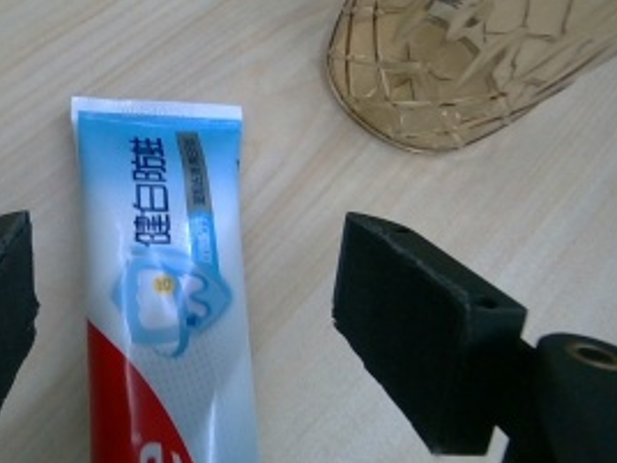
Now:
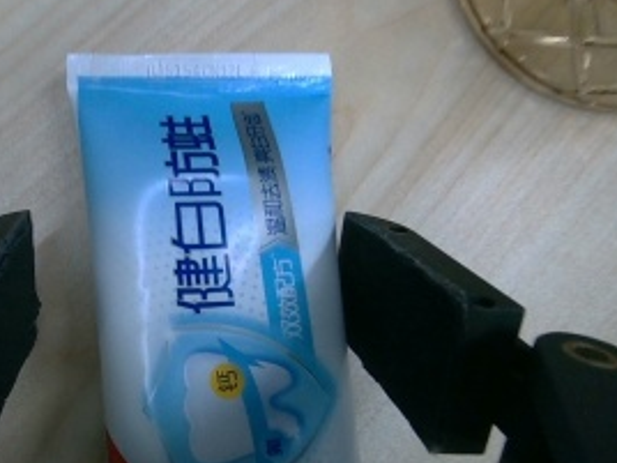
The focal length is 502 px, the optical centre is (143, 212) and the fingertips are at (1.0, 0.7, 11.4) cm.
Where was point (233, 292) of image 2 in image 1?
[170, 235]
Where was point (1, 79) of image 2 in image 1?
[24, 113]
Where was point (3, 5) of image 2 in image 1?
[29, 67]
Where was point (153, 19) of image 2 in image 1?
[128, 81]
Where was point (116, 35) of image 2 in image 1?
[103, 90]
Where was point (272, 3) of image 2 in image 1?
[207, 76]
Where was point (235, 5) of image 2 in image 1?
[183, 75]
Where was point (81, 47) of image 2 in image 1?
[81, 94]
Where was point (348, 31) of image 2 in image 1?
[255, 95]
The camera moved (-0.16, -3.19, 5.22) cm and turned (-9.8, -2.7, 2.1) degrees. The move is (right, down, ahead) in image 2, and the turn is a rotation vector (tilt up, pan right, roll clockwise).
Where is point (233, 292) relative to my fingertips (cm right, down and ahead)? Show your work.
Same point in image 1: (170, 235)
Lens distortion: small
Without the rotation = (170, 235) rotated by (9.8, 2.7, -2.1) degrees = (193, 147)
Parallax in y = 147 - 292 = -145 px
Pixels from centre = 147 - 212 = -65 px
Depth = (focal length · move down - pixels from centre · move ahead) / parallax = (502 · (-3.19) - (-65) · 5.22) / (-145) = (-1601.38 - (-339.3)) / (-145) = -1262.08 / (-145) = 8.7 cm
Right of the camera = (x - centre x) · depth / focal length = (233 - 143) · 8.7 / 502 = 1.6 cm
Down from the camera = (y - centre y) · depth / focal length = (292 - 212) · 8.7 / 502 = 1.4 cm
From the fingertips = (right, down, depth) - fingertips = (1.6, 1.4, 8.7) - (1.0, 0.7, 11.4) = (0.6, 0.7, -2.7) cm
Would the fingertips close on that exact spot? maybe
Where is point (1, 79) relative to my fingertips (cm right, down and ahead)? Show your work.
Same point in image 1: (24, 113)
Lens distortion: small
Without the rotation = (24, 113) rotated by (9.8, 2.7, -2.1) degrees = (38, 26)
Parallax in y = 26 - 79 = -53 px
Pixels from centre = 26 - 212 = -186 px
Depth = (focal length · move down - pixels from centre · move ahead) / parallax = (502 · (-3.19) - (-186) · 5.22) / (-53) = (-1601.38 - (-970.92)) / (-53) = -630.46 / (-53) = 11.9 cm
Right of the camera = (x - centre x) · depth / focal length = (1 - 143) · 11.9 / 502 = -3.4 cm
Down from the camera = (y - centre y) · depth / focal length = (79 - 212) · 11.9 / 502 = -3.2 cm
From the fingertips = (right, down, depth) - fingertips = (-3.4, -3.2, 11.9) - (1.0, 0.7, 11.4) = (-4.4, -3.9, 0.5) cm
Would the fingertips close on that exact spot? no
